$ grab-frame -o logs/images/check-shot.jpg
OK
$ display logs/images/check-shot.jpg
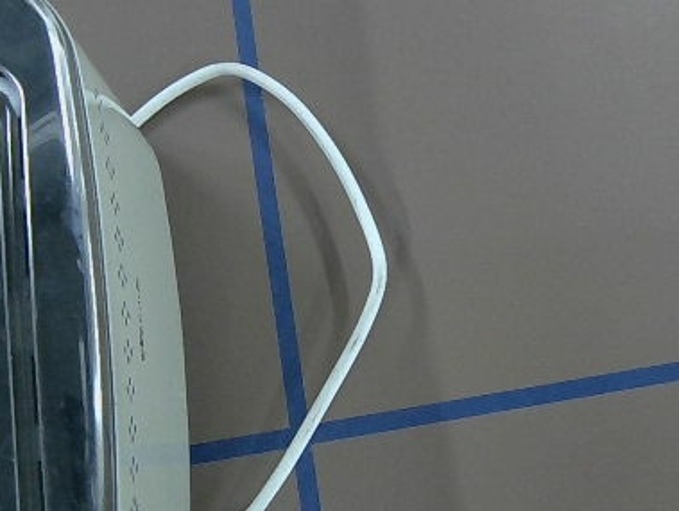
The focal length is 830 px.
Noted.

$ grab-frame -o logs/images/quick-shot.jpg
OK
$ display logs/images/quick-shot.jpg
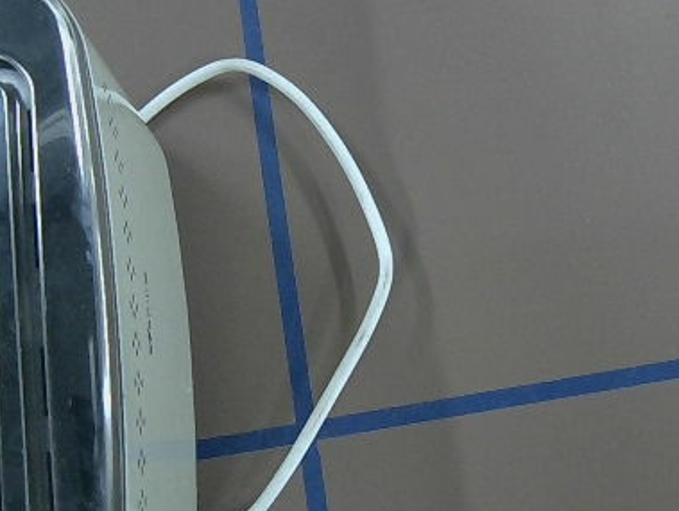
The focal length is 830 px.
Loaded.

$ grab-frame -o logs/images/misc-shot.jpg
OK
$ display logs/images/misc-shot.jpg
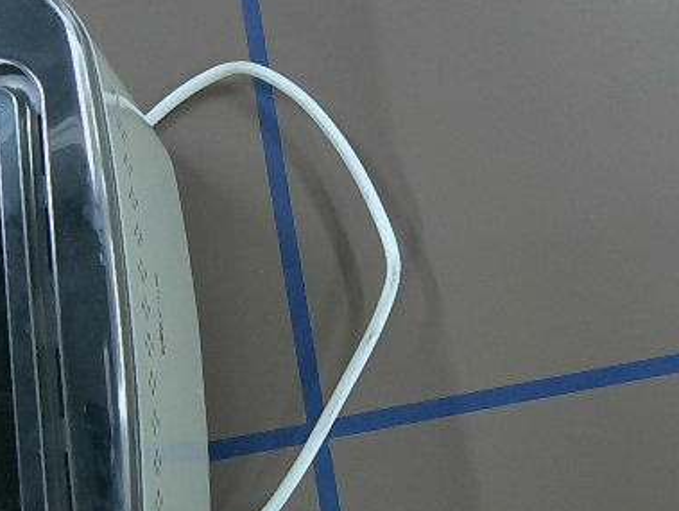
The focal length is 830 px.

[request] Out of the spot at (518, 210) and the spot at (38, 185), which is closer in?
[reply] The spot at (38, 185).
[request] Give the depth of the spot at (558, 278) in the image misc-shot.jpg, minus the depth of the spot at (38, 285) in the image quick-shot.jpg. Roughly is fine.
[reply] 19 centimetres.
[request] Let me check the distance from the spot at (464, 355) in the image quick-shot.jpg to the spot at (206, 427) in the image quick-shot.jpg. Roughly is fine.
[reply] 14 centimetres.
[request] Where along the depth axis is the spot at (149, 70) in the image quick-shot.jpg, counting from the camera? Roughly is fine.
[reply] 47 centimetres.
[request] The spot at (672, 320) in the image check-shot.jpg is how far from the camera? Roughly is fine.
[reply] 45 centimetres.
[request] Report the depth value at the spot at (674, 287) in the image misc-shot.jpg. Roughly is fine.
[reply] 45 centimetres.
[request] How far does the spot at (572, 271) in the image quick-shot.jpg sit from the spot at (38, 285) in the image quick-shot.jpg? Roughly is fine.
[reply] 29 centimetres.
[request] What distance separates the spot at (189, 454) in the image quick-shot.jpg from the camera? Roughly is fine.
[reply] 39 centimetres.
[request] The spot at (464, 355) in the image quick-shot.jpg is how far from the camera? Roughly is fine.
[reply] 45 centimetres.
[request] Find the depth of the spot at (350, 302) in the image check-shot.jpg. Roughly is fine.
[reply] 45 centimetres.
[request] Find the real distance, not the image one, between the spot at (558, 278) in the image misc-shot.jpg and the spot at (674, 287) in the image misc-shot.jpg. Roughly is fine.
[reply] 7 centimetres.
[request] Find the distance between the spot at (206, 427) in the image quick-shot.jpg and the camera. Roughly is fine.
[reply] 44 centimetres.
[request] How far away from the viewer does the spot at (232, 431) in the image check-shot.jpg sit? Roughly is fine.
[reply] 44 centimetres.
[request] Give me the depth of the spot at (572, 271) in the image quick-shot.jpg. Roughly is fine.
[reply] 45 centimetres.
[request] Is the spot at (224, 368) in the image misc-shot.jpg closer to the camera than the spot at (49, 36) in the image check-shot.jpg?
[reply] No.
